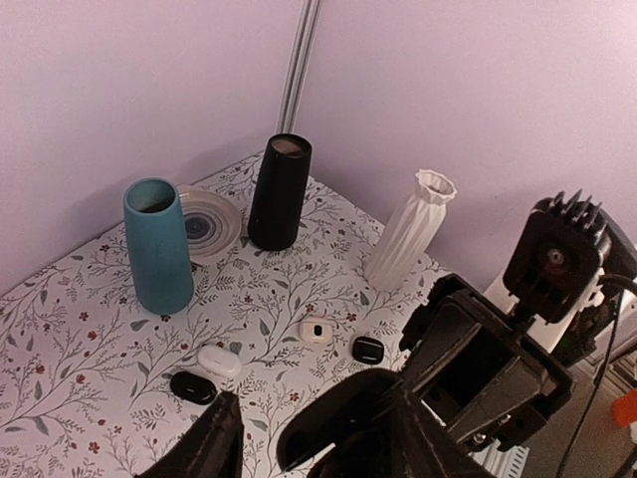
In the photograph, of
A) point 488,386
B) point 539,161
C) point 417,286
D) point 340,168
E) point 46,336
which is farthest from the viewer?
point 340,168

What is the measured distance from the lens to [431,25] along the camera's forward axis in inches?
21.25

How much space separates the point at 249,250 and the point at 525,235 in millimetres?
555

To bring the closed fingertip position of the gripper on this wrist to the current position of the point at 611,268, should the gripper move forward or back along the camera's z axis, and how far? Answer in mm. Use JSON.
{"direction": "forward", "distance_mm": 64}

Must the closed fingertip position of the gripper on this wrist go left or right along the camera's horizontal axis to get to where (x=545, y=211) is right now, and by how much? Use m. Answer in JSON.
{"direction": "right", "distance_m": 0.085}

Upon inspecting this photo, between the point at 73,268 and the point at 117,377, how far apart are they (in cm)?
23.0

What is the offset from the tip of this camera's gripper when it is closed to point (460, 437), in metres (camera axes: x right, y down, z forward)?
(0.058, 0.029, 0.017)

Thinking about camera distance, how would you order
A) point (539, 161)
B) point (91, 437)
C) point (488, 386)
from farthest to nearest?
point (539, 161)
point (91, 437)
point (488, 386)

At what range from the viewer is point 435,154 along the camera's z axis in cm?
67.4

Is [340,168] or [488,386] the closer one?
[488,386]

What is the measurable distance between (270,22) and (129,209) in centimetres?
49.7

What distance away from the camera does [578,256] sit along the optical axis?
0.100 m

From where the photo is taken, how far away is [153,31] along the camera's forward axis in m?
0.426

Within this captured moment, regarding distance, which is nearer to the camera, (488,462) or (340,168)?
(488,462)

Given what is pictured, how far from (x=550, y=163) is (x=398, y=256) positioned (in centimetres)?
34.9

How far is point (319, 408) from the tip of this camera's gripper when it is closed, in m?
0.009

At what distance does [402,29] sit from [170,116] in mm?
480

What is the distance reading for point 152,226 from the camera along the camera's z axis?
365mm

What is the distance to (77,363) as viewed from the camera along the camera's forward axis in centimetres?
39.7

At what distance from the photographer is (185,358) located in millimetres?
459

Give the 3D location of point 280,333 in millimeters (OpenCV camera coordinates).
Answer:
(-57, 158, 529)

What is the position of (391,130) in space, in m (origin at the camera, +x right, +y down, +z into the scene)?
(0.167, -0.227, 0.710)

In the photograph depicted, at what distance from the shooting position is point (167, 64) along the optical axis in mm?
487

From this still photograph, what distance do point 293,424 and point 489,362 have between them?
10.6 centimetres

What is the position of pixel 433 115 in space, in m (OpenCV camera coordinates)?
(0.240, -0.243, 0.634)

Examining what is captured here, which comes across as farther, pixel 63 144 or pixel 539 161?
pixel 539 161

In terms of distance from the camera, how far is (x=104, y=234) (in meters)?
0.570
